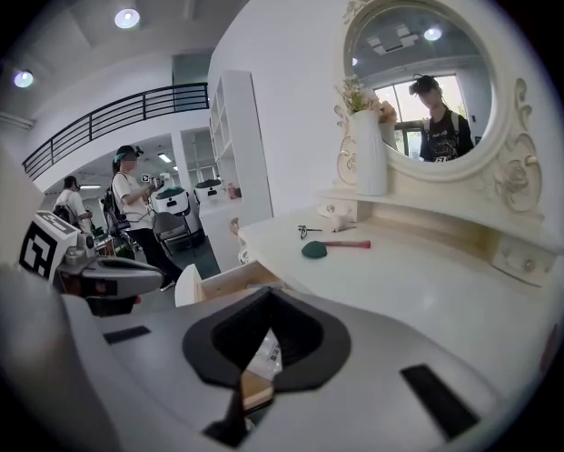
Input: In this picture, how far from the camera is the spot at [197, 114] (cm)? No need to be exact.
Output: 215 cm
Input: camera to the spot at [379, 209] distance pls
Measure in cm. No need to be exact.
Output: 42 cm
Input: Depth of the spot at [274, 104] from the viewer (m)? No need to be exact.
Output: 0.71 m
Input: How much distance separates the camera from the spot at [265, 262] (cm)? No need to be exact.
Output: 31 cm
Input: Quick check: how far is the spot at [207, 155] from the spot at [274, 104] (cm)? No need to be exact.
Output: 289 cm
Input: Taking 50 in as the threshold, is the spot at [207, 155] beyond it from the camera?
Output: Yes
